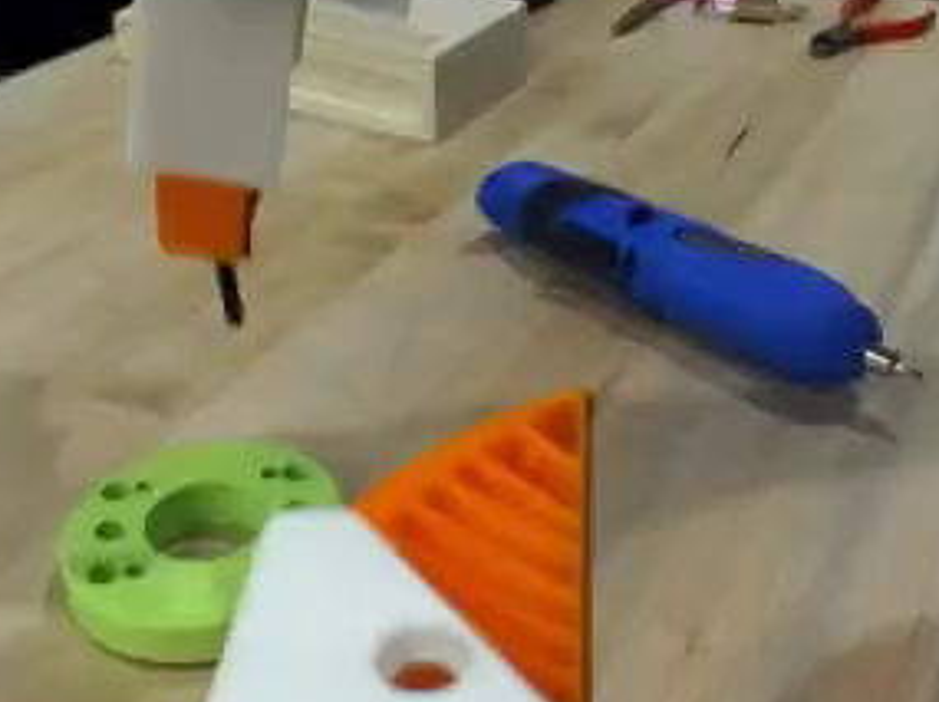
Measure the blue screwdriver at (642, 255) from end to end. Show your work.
Actual span ≈ 21.5 cm
Edges: (483, 187), (919, 374)
Span in pixels = √((919 − 483)² + (374 − 187)²) = 474 px
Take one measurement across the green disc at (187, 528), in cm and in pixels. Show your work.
Actual span ≈ 8.5 cm
Edges: (97, 642), (258, 441)
Span in pixels = √((258 − 97)² + (642 − 441)²) = 258 px
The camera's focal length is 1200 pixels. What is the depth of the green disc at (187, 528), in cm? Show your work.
Depth = focal length × actual span / span in pixels = 1200 × 8.5 / 258 = 39.5 cm
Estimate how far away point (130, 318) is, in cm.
51.3
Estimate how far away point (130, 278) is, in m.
0.539
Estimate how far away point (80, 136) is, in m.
0.660
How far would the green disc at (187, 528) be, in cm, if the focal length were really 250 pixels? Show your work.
Depth = focal length × actual span / span in pixels = 250 × 8.5 / 258 = 8.2 cm
